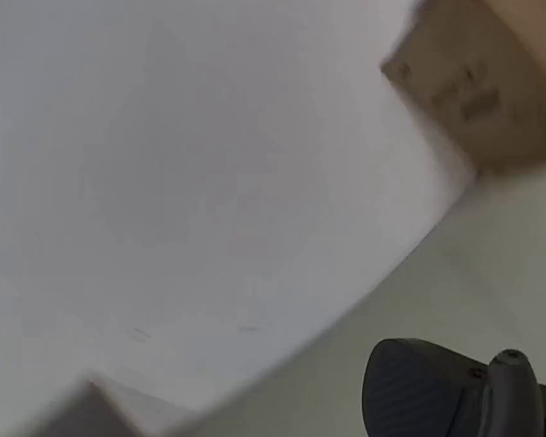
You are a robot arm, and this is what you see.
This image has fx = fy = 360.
Compute the norm of the vector from point (10,295) to point (284,266).
(A) 1.9 meters
(B) 1.1 meters
(C) 0.7 meters
Answer: B
i need the depth for point (6,166)
(A) 4.1 meters
(B) 2.2 meters
(C) 7.5 meters
(D) 1.2 meters
Answer: D
What depth does the camera see point (10,295) at?
(A) 2.3 meters
(B) 1.2 meters
Answer: B
Which is further into the scene, point (284,266) or point (478,216)?
(A) point (478,216)
(B) point (284,266)
Answer: B
Can you tell how far point (91,101) is from the camera?
(A) 0.3 meters
(B) 1.2 meters
(C) 0.2 meters
(D) 0.6 meters
Answer: B
I want to know how far point (4,272) is from the camera.
(A) 1.2 meters
(B) 0.6 meters
Answer: A
what depth is point (147,96) at
(A) 0.6 meters
(B) 0.8 meters
(C) 1.2 meters
(D) 0.4 meters
Answer: C
Taking depth into account, what's the distance between point (478,216) and point (4,272)?
(A) 1.7 meters
(B) 2.7 meters
Answer: A
